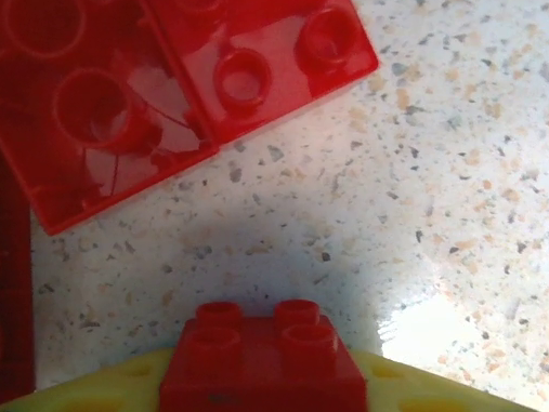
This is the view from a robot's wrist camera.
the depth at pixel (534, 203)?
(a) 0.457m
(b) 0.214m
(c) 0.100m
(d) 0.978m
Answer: c
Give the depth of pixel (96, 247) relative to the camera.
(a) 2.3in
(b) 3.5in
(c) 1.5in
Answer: b
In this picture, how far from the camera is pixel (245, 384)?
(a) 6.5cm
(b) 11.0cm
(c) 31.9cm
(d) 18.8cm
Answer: a
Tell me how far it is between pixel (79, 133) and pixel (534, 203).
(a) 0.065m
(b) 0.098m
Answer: b
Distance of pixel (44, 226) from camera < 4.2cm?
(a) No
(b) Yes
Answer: a
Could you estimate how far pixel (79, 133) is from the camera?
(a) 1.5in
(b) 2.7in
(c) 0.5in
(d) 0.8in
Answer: b
